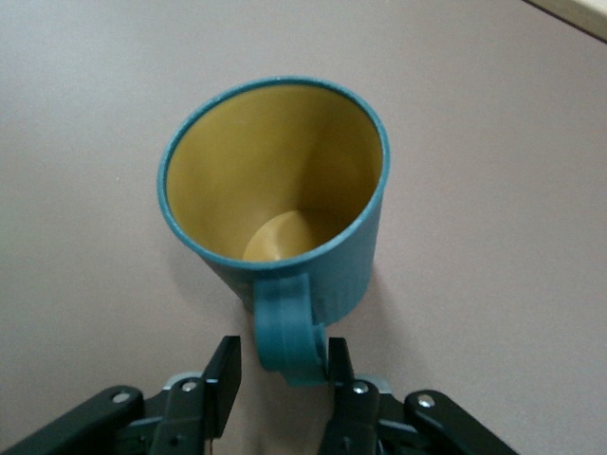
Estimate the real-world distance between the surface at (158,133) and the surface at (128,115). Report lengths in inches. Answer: 1.5 in.
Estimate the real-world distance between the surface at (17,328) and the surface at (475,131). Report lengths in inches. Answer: 12.2 in.
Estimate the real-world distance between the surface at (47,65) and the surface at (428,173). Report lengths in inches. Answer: 13.8 in.
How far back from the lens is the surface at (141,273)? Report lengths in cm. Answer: 22.1 cm.
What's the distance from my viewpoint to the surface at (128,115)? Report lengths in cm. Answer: 29.0 cm.
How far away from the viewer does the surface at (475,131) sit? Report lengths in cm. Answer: 24.3 cm.
